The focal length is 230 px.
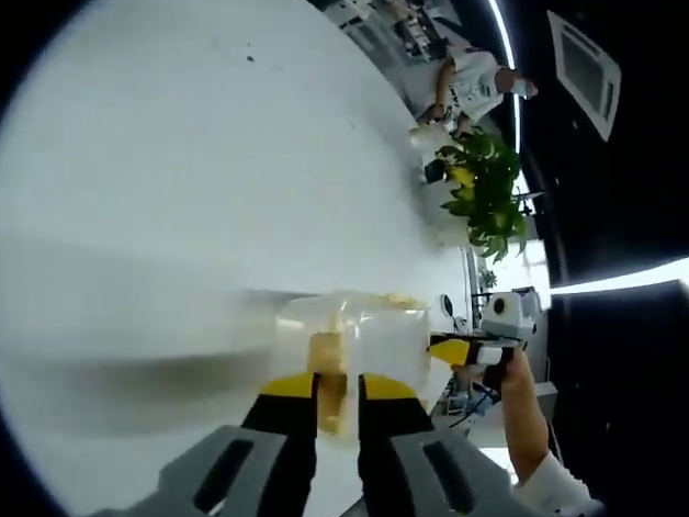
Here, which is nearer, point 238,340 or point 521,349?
point 238,340

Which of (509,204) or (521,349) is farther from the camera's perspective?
(509,204)

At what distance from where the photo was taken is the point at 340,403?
0.340 ft

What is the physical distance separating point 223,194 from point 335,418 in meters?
0.166

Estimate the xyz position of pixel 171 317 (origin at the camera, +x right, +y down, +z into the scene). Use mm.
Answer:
(-104, 35, 107)

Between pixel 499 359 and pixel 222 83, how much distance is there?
1.407 ft

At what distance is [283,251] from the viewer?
193mm

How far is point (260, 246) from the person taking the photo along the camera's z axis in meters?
0.175

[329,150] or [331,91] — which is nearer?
[329,150]

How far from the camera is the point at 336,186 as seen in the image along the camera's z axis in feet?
0.916

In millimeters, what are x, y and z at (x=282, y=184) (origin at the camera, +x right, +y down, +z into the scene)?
(-58, -69, 205)

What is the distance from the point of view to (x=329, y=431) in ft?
0.334

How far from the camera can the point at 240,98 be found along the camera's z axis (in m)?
0.170

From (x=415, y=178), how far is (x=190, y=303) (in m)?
0.656

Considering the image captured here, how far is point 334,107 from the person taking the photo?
31.9 cm

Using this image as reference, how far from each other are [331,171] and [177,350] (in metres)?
0.252

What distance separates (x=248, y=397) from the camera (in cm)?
13.6

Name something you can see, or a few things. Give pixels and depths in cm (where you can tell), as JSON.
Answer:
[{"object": "wide white table", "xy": [190, 181], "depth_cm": 12.9}, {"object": "pale yellow latch", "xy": [325, 366], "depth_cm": 11.1}, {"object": "green plant", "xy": [484, 192], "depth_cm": 47.2}, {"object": "container", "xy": [360, 329]}]
